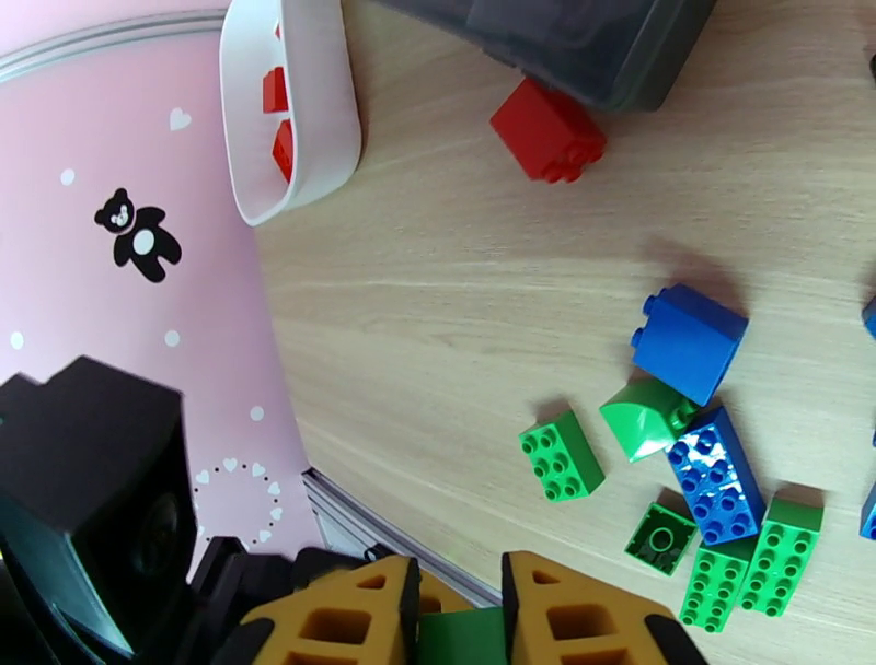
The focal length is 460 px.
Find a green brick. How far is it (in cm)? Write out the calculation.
Position in the image: (561, 455)
Endpoints: (535, 473), (590, 447)
Span in pixels = sqrt((590 - 535)**2 + (473 - 447)**2) = 61 px
Actual span ~ 3.6 cm
Distance from the camera = focal length * actual span / span in pixels = 460 * 3.6 / 61 = 27.1 cm
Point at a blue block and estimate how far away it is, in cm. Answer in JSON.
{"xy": [689, 340], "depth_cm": 16.3}
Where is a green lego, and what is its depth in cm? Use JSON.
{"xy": [792, 525], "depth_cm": 15.1}
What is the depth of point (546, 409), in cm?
27.3
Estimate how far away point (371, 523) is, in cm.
54.6
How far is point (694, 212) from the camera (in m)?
0.17
